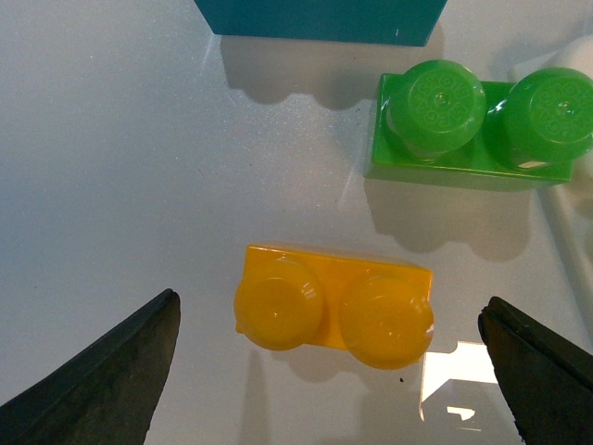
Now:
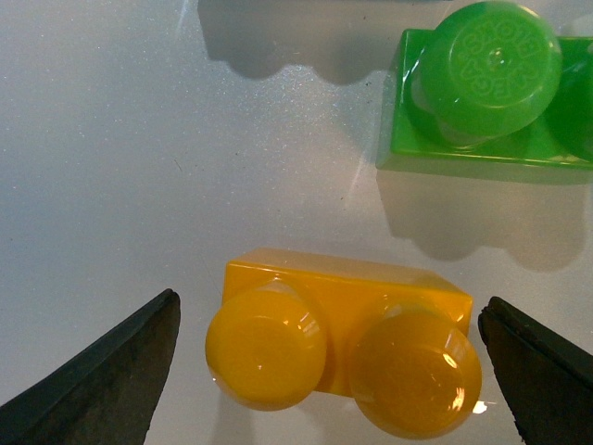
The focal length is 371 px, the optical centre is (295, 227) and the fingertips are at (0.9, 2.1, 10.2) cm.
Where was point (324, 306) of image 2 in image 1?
[321, 279]
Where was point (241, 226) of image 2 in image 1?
[253, 223]
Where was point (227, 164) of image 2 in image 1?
[242, 173]
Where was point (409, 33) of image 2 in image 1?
[385, 76]
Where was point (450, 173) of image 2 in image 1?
[419, 181]
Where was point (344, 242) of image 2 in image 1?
[338, 237]
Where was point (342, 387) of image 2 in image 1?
[335, 339]
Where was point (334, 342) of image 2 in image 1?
[328, 304]
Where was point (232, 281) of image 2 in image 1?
[251, 258]
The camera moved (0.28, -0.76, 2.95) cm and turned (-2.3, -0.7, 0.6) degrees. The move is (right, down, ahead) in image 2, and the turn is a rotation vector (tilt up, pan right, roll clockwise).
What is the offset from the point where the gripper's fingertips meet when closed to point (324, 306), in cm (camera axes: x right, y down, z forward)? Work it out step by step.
Same point in image 1: (321, 279)
Lens distortion: small
With the camera's turn undone = (321, 279) rotated by (2.3, 0.7, -0.6) degrees = (326, 264)
Shift in y = 264 - 306 = -42 px
Pixels from centre = 264 - 227 = 37 px
Depth = (focal length · move down - pixels from centre · move ahead) / shift = (371 · (-0.76) - 37 · 2.95) / (-42) = (-281.96 - 109.15) / (-42) = -391.11 / (-42) = 9.3 cm
Right of the camera = (x - centre x) · depth / focal length = (324 - 295) · 9.3 / 371 = 0.7 cm
Down from the camera = (y - centre y) · depth / focal length = (306 - 227) · 9.3 / 371 = 2.0 cm
Offset = (right, down, depth) - fingertips = (0.7, 2.0, 9.3) - (0.9, 2.1, 10.2) = (-0.2, -0.1, -0.9) cm
Between the fingers? yes
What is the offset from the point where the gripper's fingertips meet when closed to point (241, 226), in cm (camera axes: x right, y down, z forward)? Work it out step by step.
Same point in image 1: (253, 223)
Lens distortion: small
With the camera's turn undone = (253, 223) rotated by (2.3, 0.7, -0.6) degrees = (257, 209)
Shift in y = 209 - 226 = -17 px
Pixels from centre = 209 - 227 = -18 px
Depth = (focal length · move down - pixels from centre · move ahead) / shift = (371 · (-0.76) - (-18) · 2.95) / (-17) = (-281.96 - (-53.1)) / (-17) = -228.86 / (-17) = 13.5 cm
Right of the camera = (x - centre x) · depth / focal length = (241 - 295) · 13.5 / 371 = -2.0 cm
Down from the camera = (y - centre y) · depth / focal length = (226 - 227) · 13.5 / 371 = 0.0 cm
Offset = (right, down, depth) - fingertips = (-2.0, 0.0, 13.5) - (0.9, 2.1, 10.2) = (-2.9, -2.1, 3.3) cm
Between the fingers? no
